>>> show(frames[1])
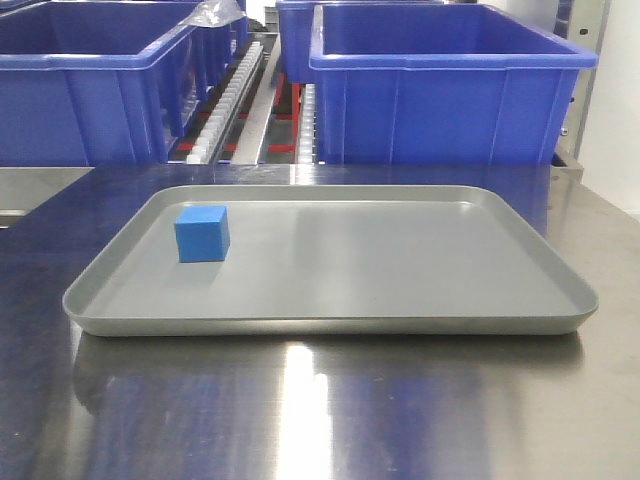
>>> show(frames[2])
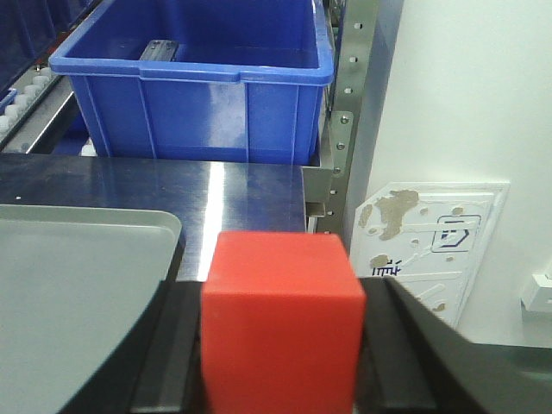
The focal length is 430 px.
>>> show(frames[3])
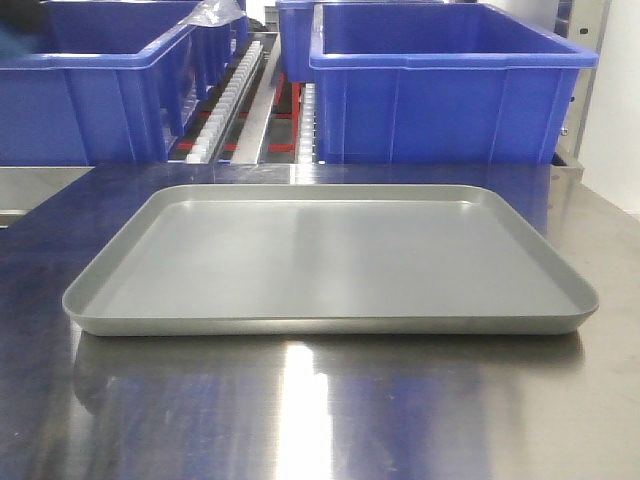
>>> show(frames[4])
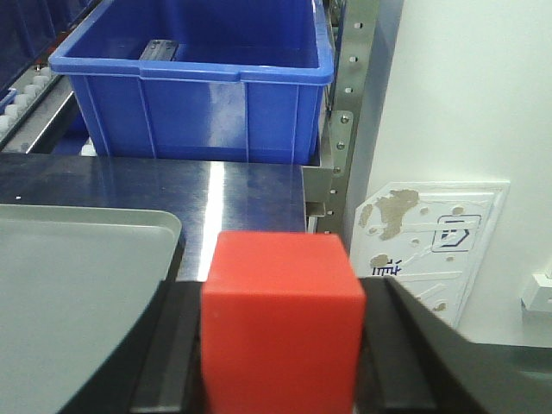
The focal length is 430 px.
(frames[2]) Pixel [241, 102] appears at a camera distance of 556 mm.
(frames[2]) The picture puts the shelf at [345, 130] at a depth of 740 mm.
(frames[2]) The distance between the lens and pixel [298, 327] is 86 mm.
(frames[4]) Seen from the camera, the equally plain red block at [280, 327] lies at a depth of 83 mm.
